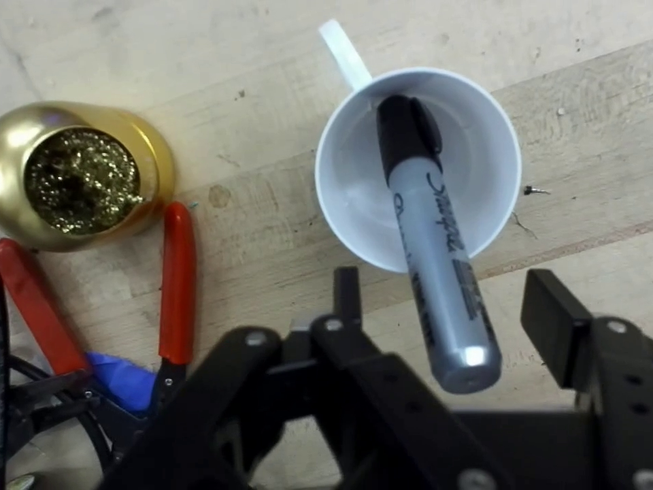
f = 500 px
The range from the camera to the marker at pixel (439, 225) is 0.17 meters.
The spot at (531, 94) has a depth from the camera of 0.24 meters.
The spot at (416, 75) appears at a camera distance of 0.17 meters.
